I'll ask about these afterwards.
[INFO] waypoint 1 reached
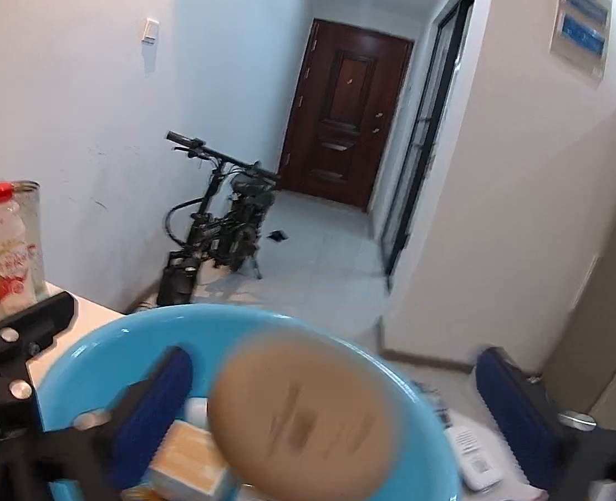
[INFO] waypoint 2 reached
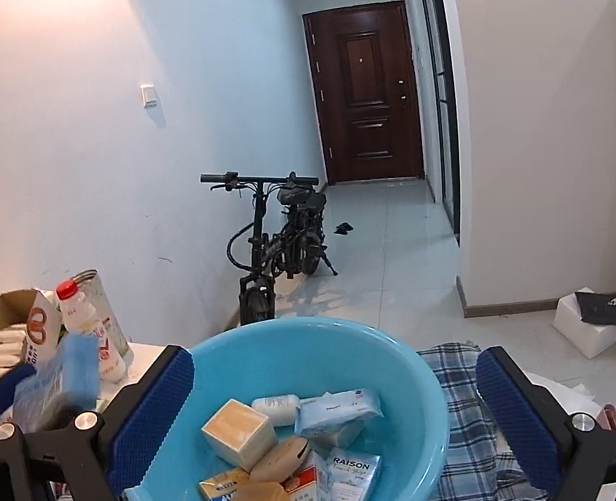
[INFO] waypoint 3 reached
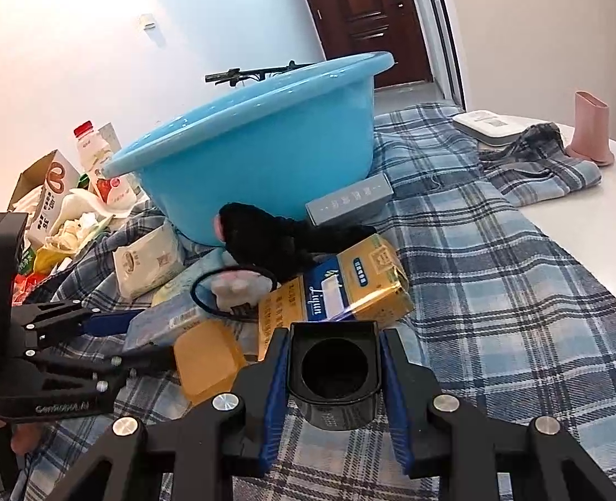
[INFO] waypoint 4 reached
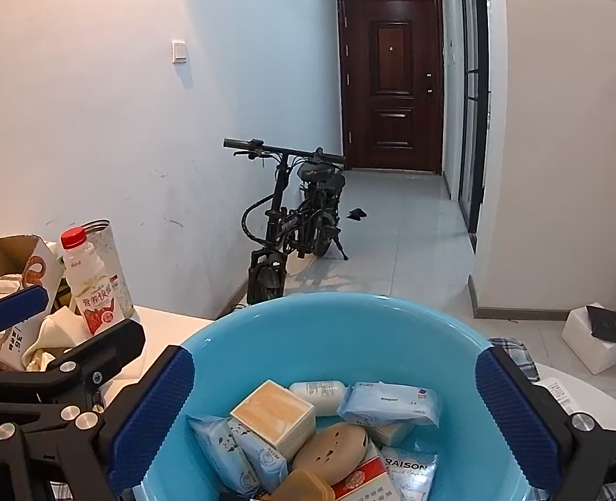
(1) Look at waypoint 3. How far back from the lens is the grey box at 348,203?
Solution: 24.0 cm
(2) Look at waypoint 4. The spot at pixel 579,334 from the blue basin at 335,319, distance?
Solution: 142.8 cm
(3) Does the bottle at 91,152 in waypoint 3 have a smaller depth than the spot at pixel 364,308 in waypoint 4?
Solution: no
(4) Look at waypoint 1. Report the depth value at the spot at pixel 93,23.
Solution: 70.8 cm
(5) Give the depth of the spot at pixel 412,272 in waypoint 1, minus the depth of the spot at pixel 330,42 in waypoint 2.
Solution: -185.7 cm
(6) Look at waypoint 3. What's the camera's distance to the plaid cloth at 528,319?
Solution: 15.4 cm
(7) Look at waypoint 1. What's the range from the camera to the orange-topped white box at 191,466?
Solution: 21.1 cm
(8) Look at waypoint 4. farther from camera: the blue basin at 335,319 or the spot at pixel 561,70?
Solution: the spot at pixel 561,70
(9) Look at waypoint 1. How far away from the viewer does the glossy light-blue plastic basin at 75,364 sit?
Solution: 20.5 cm
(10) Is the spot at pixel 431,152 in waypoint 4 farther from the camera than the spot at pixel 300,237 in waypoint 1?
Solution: yes
